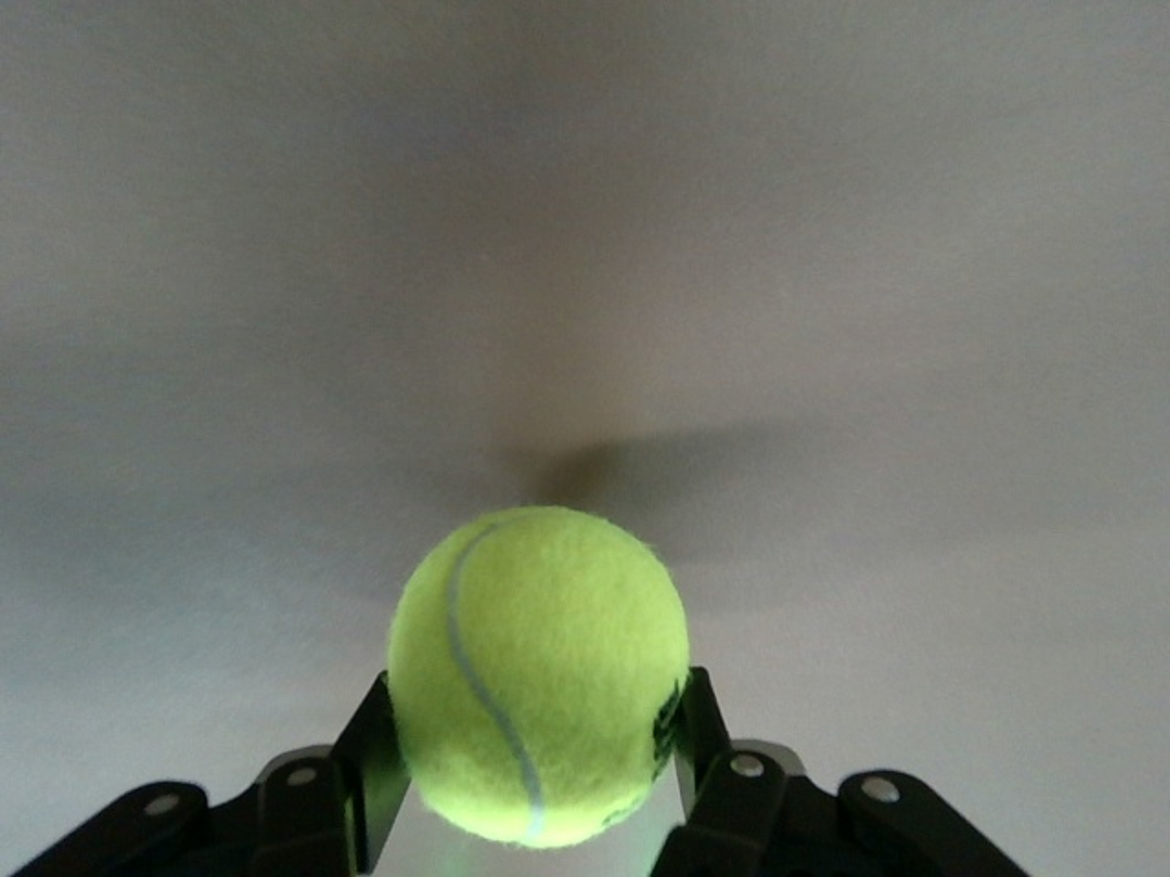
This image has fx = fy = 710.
**Question:** Would the yellow-green tennis ball at column 538, row 665 make it through a 100 mm-wide passage?
**Answer:** Yes

**Question:** camera to the yellow-green tennis ball at column 538, row 665 distance pls
Tell me briefly.
**Answer:** 110 mm.

